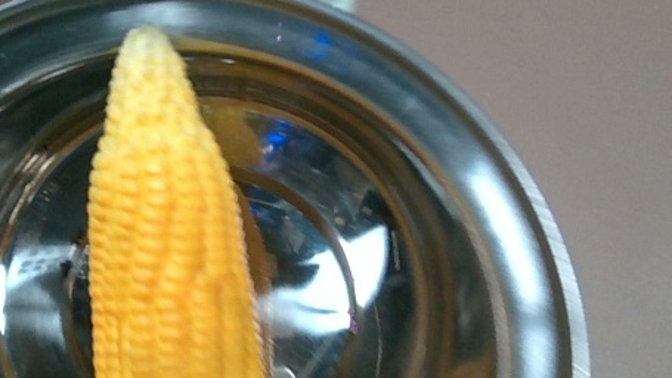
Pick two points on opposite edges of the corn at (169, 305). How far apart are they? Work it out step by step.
True size: about 4.5 cm
Endpoints: (91, 314), (253, 297)
Apparent size = sqrt((253 - 91)^2 + (314 - 297)^2) = 163 px
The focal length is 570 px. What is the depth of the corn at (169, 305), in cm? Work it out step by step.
Distance from the camera = focal length * true size / apparent size = 570 * 4.5 / 163 = 15.7 cm
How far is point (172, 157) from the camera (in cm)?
15.1
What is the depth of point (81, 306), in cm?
25.6
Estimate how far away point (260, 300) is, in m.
0.27
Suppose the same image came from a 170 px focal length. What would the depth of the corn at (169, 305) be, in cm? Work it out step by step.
Distance from the camera = focal length * true size / apparent size = 170 * 4.5 / 163 = 4.7 cm
